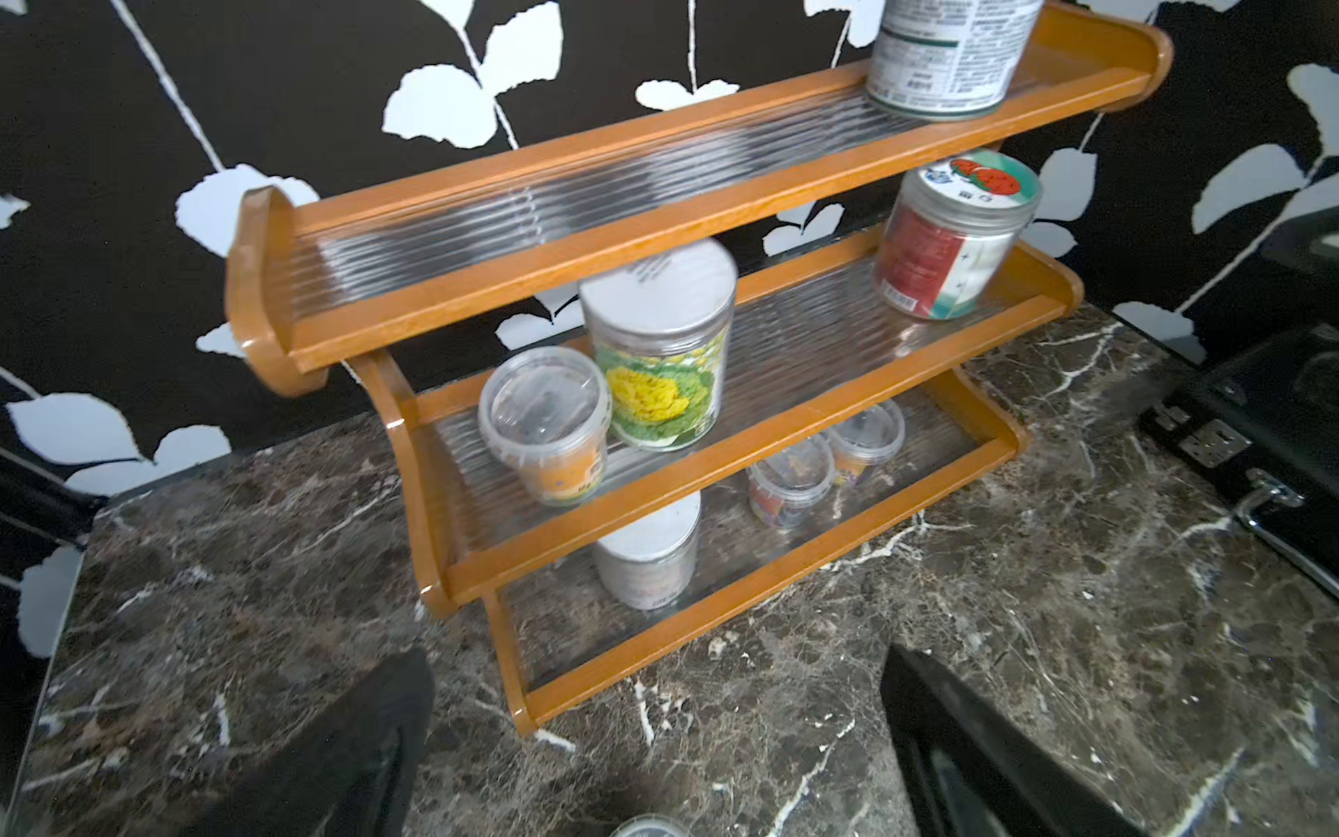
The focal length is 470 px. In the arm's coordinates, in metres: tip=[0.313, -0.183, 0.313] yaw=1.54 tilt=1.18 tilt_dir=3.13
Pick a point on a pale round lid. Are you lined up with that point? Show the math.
Pale round lid: at (653, 536)
Where the gripper would land if it went straight down: (675, 788)
Offset right in the picture: about -0.010 m
Offset up in the picture: about 0.116 m
Picture right, in the arm's axes = (cos(yaw), sin(yaw)) = (cos(1.54), sin(1.54)) = (0.031, 1.000)
Picture up, in the arm's axes = (-sin(yaw), cos(yaw)) = (-1.000, 0.031)
Move = offset right * picture right + offset up * picture up = -0.010 * (0.031, 1.000) + 0.116 * (-1.000, 0.031) = (-0.116, -0.006) m
Target = tip + move = (0.313, -0.183) + (-0.116, -0.006) = (0.197, -0.189) m
Distance to move = sqrt((-0.116)^2 + (-0.006)^2) = 0.116 m
Lined up (within 0.02 m)? 0.116 >= 0.02, so no
